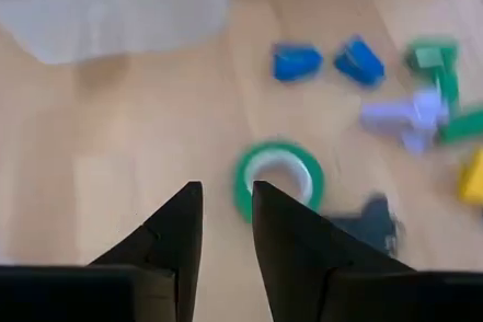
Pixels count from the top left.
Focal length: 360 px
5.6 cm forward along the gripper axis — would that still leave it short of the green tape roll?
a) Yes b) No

a) Yes

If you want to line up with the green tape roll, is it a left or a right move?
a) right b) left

a) right

